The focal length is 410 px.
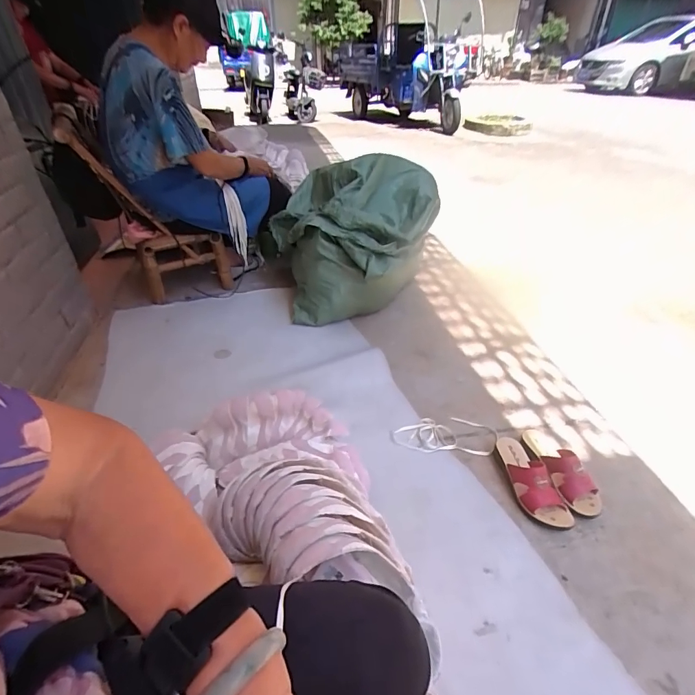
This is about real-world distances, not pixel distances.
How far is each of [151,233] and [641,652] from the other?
1557mm

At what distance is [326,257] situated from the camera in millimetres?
1272

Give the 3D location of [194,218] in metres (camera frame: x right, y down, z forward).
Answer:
(-0.491, -0.416, 1.311)

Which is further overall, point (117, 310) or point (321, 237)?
point (117, 310)

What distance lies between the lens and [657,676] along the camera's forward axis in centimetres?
64.0

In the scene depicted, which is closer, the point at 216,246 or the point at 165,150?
the point at 165,150

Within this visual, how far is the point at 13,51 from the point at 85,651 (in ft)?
5.60

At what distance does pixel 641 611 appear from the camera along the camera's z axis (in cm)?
71.9

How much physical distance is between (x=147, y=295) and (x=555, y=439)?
4.724 feet

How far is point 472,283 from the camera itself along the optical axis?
1.68 metres

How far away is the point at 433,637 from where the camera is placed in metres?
0.50

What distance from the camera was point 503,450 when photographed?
3.133 feet

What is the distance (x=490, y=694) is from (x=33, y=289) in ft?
4.20

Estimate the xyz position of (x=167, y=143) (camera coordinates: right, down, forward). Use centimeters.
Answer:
(-52.5, -59.5, 119.1)

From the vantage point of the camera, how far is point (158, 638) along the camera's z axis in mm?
239

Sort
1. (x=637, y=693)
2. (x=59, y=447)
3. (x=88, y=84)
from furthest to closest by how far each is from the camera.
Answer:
(x=88, y=84) → (x=637, y=693) → (x=59, y=447)

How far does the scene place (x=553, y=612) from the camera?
70.9 cm

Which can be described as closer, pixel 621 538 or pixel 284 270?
pixel 621 538

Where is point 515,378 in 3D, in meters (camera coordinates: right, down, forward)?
(0.502, 0.094, 1.220)

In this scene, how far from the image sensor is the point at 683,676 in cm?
64.0

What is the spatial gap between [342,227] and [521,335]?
709mm

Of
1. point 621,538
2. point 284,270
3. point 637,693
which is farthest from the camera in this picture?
point 284,270

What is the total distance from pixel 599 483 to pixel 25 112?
6.531 ft
